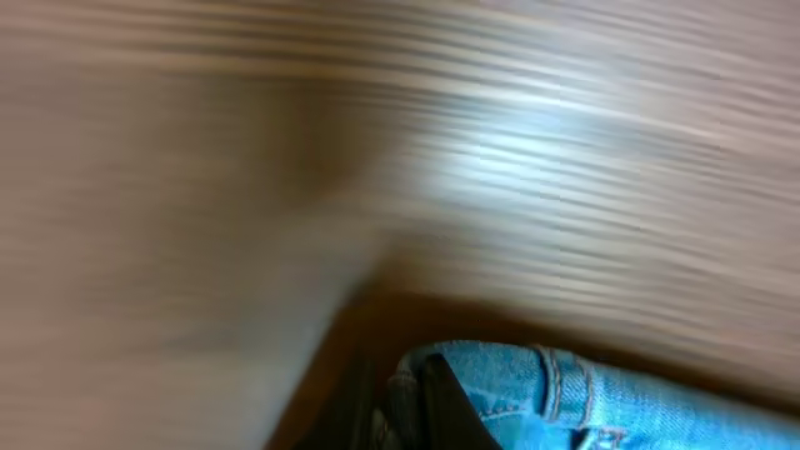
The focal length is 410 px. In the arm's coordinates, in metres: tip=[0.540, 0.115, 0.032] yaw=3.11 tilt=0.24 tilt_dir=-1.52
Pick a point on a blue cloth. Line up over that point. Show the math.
Blue cloth: pixel (554, 400)
Going straight down, the gripper lands at: (400, 302)
Offset right in the picture ≈ 0.045 m
Offset up in the picture ≈ -0.019 m
Picture right, in the arm's axes = (cos(yaw), sin(yaw)) = (cos(3.11), sin(3.11)) = (-1.000, 0.032)
Picture up, in the arm's axes = (-sin(yaw), cos(yaw)) = (-0.032, -1.000)
Move = offset right × picture right + offset up × picture up = 0.045 × (-1.000, 0.032) + (-0.019) × (-0.032, -1.000) = (-0.044, 0.020) m
Goal = tip + move = (0.540, 0.115) + (-0.044, 0.020) = (0.496, 0.135) m
Distance to move = √((-0.044)² + 0.020²) = 0.048 m
Lined up already (within 0.02 m)? 0.048 ≥ 0.02, so no
